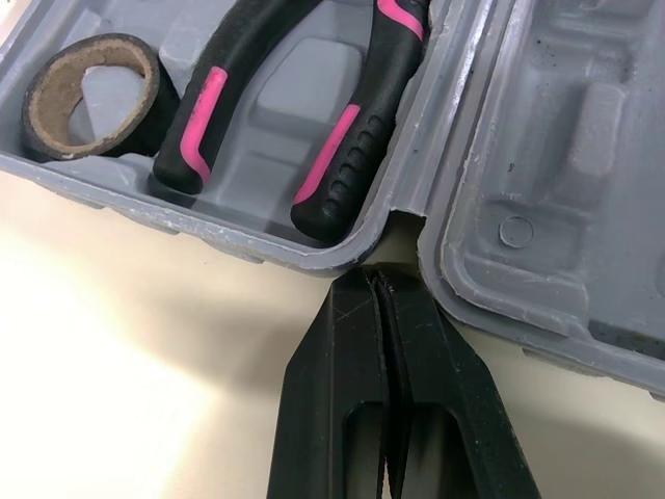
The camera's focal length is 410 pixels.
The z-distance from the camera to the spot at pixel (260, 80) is 11.0 cm.
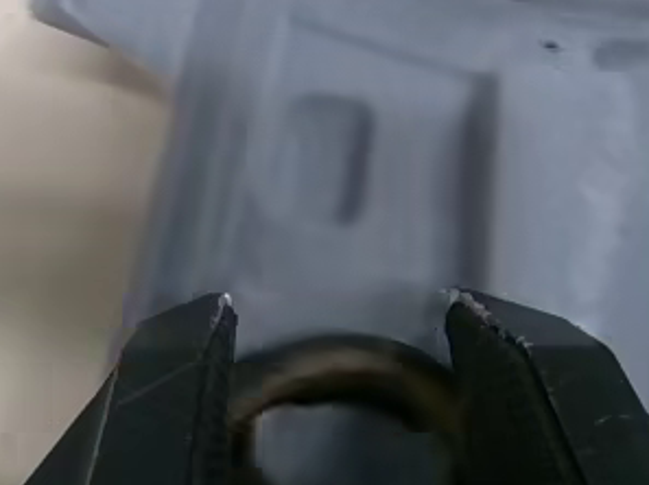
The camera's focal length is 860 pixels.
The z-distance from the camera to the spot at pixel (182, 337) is 8.3 cm.
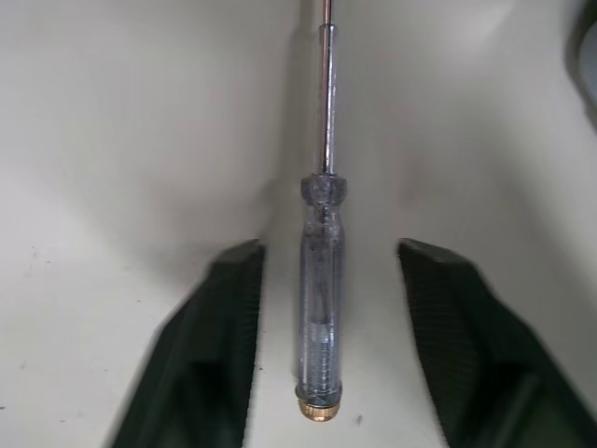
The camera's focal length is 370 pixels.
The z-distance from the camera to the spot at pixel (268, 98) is 9.3 cm.
